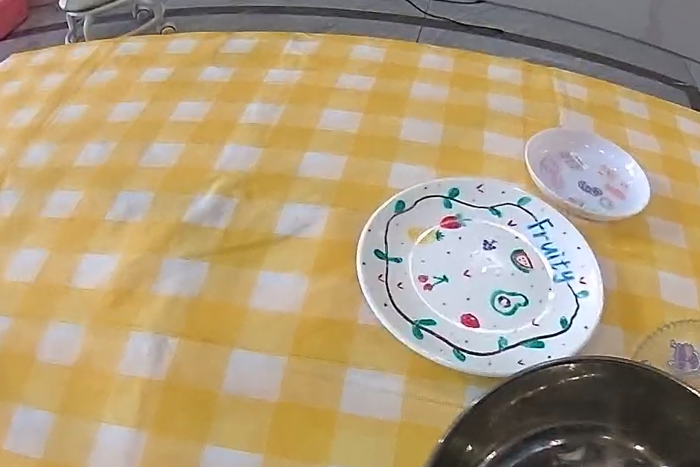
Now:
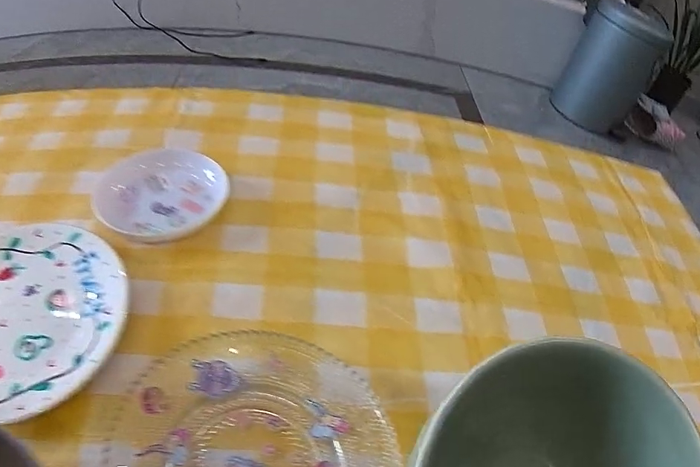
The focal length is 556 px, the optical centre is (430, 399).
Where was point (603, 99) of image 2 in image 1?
out of view
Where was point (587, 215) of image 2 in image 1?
out of view
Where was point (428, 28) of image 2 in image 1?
[654, 18]
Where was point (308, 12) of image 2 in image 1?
out of view
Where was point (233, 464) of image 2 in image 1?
out of view
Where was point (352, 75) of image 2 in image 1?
[587, 56]
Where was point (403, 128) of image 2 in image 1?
out of view
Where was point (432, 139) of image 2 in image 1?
out of view
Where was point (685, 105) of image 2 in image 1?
out of view
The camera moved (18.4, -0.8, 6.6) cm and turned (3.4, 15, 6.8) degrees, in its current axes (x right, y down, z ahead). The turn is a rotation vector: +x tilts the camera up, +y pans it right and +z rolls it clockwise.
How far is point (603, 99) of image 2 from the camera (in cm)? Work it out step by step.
In image 1: out of view, so can't triangulate
Depth by eye ≈ 143.0 cm
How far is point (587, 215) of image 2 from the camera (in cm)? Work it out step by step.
In image 1: out of view, so can't triangulate
Depth by eye ≈ 48.8 cm
